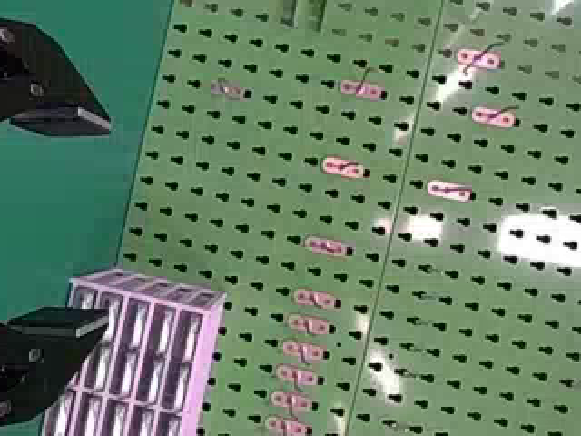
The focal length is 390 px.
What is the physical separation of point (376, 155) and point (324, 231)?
172 mm

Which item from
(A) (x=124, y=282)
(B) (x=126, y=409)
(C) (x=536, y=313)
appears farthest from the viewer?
(C) (x=536, y=313)

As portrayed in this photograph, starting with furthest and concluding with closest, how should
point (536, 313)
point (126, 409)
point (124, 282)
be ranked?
point (536, 313), point (124, 282), point (126, 409)

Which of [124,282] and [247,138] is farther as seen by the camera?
[247,138]

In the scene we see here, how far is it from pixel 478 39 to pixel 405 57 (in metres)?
0.137

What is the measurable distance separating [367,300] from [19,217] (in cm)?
56.6

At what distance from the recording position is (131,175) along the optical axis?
724 mm

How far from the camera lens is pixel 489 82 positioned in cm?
73.3

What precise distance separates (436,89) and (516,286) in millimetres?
390

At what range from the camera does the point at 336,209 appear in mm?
734

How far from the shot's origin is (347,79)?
28.93 inches

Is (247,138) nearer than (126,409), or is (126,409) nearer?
(126,409)

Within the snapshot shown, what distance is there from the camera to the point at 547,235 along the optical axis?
732 mm

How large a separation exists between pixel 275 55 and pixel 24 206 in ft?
1.637

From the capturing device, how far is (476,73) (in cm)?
73.3

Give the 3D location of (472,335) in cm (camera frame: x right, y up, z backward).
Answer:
(33.7, -21.6, -73.3)

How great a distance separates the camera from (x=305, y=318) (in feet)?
2.410

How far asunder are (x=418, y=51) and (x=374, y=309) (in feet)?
1.590

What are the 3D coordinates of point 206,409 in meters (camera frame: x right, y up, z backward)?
(-0.164, -0.373, -0.751)

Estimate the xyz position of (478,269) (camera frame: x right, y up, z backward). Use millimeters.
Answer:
(346, -95, -733)

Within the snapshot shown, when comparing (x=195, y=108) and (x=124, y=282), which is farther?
(x=195, y=108)

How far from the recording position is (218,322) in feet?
2.344

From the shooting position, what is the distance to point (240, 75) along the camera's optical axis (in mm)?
736
